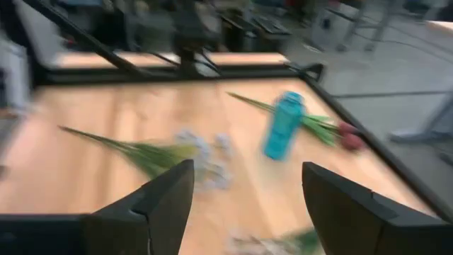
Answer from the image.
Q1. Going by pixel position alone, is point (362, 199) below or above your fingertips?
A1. Below.

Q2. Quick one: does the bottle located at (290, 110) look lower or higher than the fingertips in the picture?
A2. Higher.

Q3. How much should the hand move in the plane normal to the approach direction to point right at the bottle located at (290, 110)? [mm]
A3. Right by 96 mm; down by 53 mm.

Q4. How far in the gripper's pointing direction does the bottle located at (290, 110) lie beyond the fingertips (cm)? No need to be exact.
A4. 28 cm.

